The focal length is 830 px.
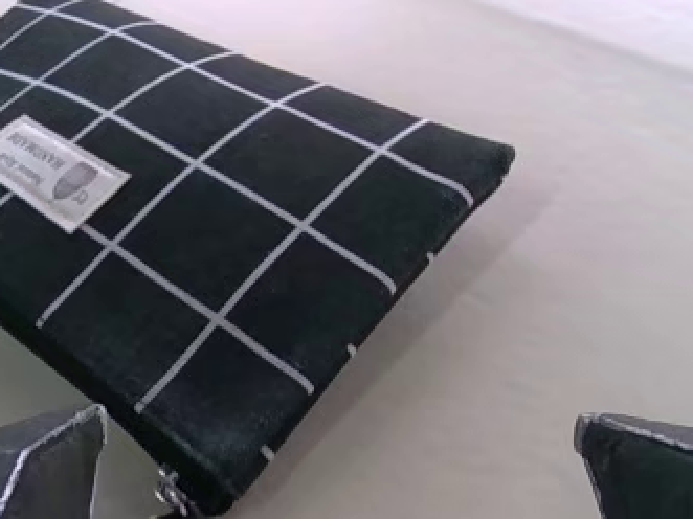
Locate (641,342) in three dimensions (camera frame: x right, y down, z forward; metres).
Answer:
(0.072, 0.021, 0.207)

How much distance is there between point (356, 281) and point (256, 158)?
0.180 ft

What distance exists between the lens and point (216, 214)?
23.0 centimetres

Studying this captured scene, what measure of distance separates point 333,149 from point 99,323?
0.083 m

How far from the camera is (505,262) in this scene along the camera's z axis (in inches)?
9.00

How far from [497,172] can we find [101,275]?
11.2cm

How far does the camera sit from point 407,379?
207 mm

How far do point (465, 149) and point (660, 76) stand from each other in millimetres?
78

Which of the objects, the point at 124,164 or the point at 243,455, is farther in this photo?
the point at 124,164

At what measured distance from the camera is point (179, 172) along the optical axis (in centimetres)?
24.2

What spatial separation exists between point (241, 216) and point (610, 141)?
112 millimetres

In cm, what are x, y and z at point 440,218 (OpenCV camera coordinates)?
(2.4, -1.0, 22.2)

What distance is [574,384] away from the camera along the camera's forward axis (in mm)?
201

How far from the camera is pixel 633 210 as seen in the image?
236 mm

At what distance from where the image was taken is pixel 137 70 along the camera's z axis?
27.8 cm

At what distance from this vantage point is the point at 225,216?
22.9 centimetres

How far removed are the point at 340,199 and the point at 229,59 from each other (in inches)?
3.16

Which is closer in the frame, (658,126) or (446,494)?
(446,494)

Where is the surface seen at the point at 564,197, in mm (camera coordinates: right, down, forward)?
(61, -17, 242)

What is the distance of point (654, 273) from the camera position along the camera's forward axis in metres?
0.221
